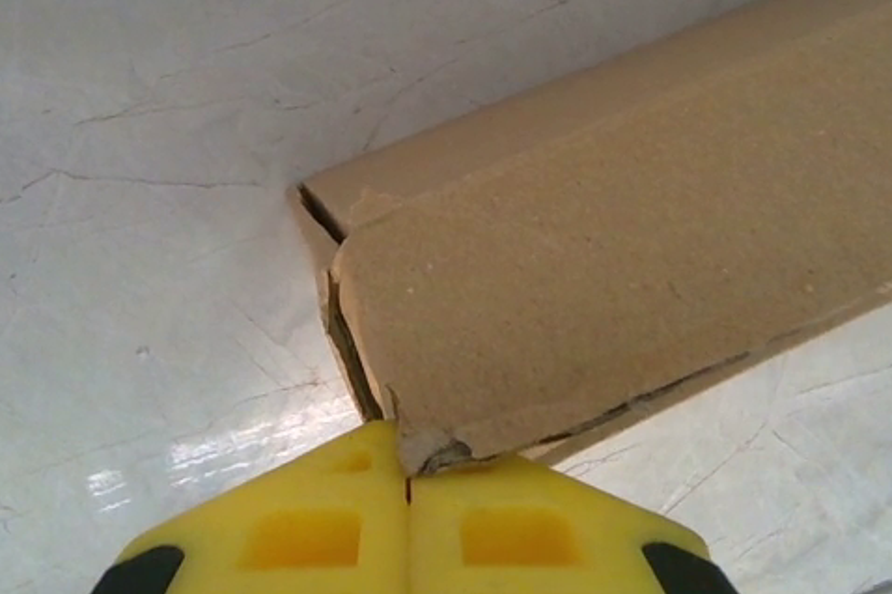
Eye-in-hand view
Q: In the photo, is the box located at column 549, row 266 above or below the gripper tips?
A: above
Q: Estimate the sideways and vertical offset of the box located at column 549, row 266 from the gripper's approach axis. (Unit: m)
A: right: 0.018m; up: 0.022m
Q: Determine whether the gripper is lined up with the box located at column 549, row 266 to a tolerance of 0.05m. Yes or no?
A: yes
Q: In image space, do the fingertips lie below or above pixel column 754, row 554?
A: above
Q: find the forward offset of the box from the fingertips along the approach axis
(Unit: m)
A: 0.012m
